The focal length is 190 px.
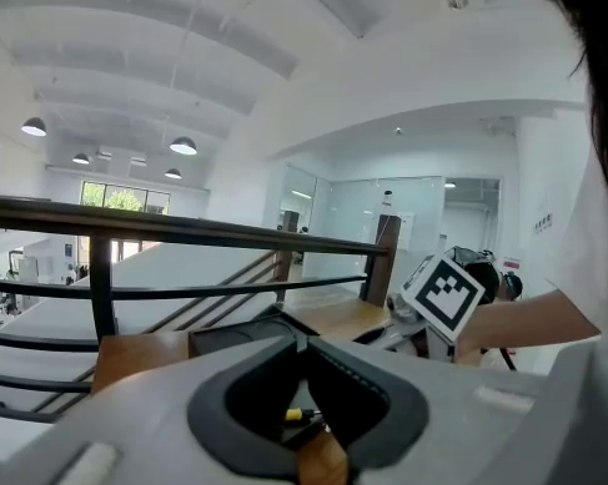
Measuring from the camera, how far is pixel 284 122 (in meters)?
2.50

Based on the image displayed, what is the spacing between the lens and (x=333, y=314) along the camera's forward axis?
28.77 inches

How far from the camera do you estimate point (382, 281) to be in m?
1.44

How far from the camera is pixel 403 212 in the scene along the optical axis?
304.1 centimetres

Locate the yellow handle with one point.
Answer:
(297,413)

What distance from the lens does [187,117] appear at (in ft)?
11.23

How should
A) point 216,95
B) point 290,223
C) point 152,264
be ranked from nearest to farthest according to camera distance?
point 152,264 < point 290,223 < point 216,95

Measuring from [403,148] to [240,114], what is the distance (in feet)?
10.82

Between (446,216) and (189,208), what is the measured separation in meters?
6.75

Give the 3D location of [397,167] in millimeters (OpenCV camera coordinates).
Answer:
(1670, -1336, 3029)

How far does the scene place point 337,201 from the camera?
4016 millimetres

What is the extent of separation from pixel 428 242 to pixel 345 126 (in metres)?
2.23

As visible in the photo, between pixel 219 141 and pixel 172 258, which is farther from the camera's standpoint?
pixel 219 141

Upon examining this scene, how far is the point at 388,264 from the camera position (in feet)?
4.71

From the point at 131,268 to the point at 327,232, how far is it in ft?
11.65

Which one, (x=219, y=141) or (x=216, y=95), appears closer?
(x=216, y=95)

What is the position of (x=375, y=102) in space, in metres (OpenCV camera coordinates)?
(0.679, -1.330, 1.484)

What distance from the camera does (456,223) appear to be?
318.6 centimetres
